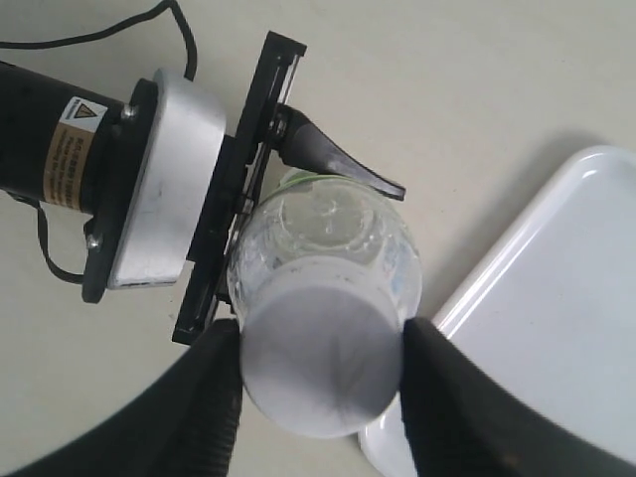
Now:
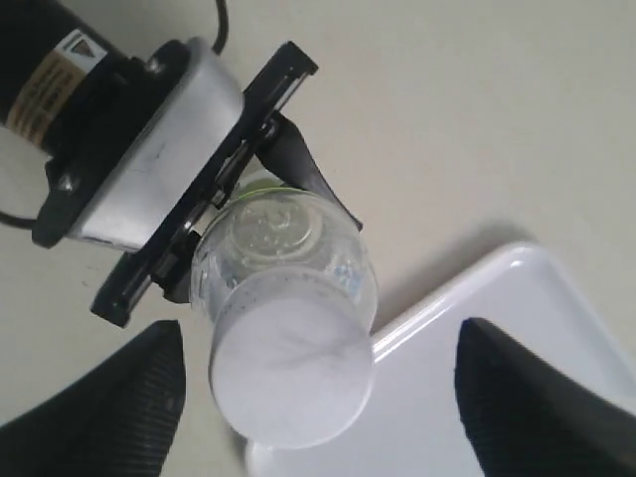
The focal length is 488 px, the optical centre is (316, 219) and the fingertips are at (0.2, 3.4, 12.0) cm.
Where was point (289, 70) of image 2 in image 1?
[278, 59]
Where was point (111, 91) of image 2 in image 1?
[112, 144]
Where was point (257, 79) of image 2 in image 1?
[255, 78]
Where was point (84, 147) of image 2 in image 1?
[101, 203]
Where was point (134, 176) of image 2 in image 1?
[146, 218]
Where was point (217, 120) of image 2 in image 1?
[203, 142]
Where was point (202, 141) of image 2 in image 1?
[196, 165]
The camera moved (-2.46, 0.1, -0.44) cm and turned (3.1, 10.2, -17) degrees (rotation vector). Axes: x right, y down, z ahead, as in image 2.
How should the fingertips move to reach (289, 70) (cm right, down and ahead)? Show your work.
Match in image 1: (278, 59)
Lens distortion: small
Corrected for the turn = (278, 59) rotated by (-3.1, -10.2, 17) degrees = (237, 67)
Shift in x = 237 - 289 = -52 px
Pixels from centre = 237 - 316 = -79 px
Depth = (focal length * move right - pixels from centre * move ahead) / shift = (488 * (-2.46) - (-79) * (-0.44)) / (-52) = (-1200.48 - 34.76) / (-52) = -1235.24 / (-52) = 23.8 cm
Right of the camera = (x - centre x) * depth / focal length = (289 - 316) * 23.8 / 488 = -1.3 cm
Down from the camera = (y - centre y) * depth / focal length = (70 - 219) * 23.8 / 488 = -7.3 cm
Offset = (right, down, depth) - fingertips = (-1.3, -7.3, 23.8) - (0.2, 3.4, 12.0) = (-1.5, -10.7, 11.8) cm
Would the fingertips close on that exact spot? no
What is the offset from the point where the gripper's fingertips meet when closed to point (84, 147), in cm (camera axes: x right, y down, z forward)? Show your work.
Match in image 1: (101, 203)
Lens distortion: small
Corrected for the turn = (101, 203) rotated by (-3.1, -10.2, 17) degrees = (2, 147)
Shift in x = 2 - 84 = -82 px
Pixels from centre = 2 - 316 = -314 px
Depth = (focal length * move right - pixels from centre * move ahead) / shift = (488 * (-2.46) - (-314) * (-0.44)) / (-82) = (-1200.48 - 138.16) / (-82) = -1338.64 / (-82) = 16.3 cm
Right of the camera = (x - centre x) * depth / focal length = (84 - 316) * 16.3 / 488 = -7.7 cm
Down from the camera = (y - centre y) * depth / focal length = (147 - 219) * 16.3 / 488 = -2.4 cm
Offset = (right, down, depth) - fingertips = (-7.7, -2.4, 16.3) - (0.2, 3.4, 12.0) = (-7.9, -5.8, 4.3) cm
Would the fingertips close on that exact spot? no
